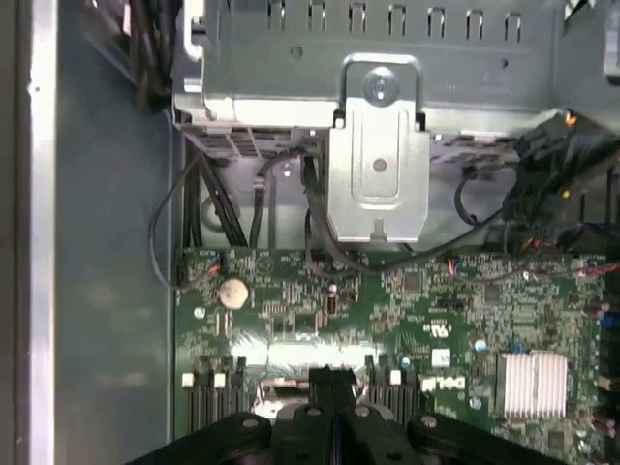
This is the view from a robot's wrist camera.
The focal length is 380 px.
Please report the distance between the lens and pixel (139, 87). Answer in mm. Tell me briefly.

Somewhere near 179mm.

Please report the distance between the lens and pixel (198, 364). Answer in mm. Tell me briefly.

Somewhere near 264mm.

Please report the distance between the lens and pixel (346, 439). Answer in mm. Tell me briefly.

Somewhere near 108mm.

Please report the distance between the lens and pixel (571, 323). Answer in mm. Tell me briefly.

Somewhere near 276mm.

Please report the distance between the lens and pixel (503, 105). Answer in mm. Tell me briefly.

Somewhere near 187mm.

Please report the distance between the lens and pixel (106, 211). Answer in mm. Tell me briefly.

Somewhere near 164mm.

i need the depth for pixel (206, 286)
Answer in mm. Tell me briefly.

Roughly 263mm from the viewpoint.

